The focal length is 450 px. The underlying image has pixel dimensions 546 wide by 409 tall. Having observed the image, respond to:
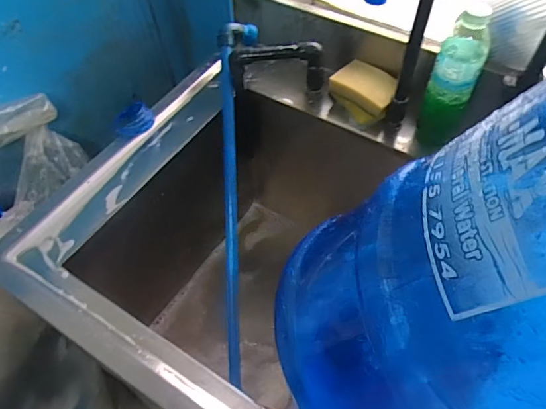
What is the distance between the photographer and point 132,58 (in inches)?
35.28

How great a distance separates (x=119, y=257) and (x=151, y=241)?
0.082 m

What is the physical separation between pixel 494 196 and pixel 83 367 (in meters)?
0.705

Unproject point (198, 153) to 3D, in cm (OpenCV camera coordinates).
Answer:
(-15.5, -10.5, 92.9)

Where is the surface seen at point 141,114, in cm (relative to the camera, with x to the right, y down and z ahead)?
(-21.2, -14.5, 72.0)

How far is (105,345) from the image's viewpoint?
527 millimetres

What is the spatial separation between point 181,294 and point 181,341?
0.345ft

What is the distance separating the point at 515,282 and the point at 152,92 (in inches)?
36.12

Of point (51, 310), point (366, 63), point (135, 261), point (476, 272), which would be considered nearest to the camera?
point (476, 272)

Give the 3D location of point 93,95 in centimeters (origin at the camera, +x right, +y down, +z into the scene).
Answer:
(-35.3, -21.4, 88.1)

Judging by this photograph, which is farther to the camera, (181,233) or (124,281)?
(181,233)

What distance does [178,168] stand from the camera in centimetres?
89.7

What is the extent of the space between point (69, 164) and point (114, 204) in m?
0.212

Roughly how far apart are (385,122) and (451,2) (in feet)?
0.690

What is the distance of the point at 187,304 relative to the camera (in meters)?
0.936

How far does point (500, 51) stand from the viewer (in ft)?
2.047

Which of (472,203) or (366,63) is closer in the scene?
(472,203)

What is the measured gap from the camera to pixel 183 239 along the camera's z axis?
93.6cm

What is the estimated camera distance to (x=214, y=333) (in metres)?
0.891

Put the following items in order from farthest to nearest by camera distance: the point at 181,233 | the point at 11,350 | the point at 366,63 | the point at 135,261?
the point at 181,233
the point at 135,261
the point at 366,63
the point at 11,350

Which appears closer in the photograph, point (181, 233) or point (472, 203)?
point (472, 203)

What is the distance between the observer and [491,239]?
0.763 ft

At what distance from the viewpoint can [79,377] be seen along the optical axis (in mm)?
712
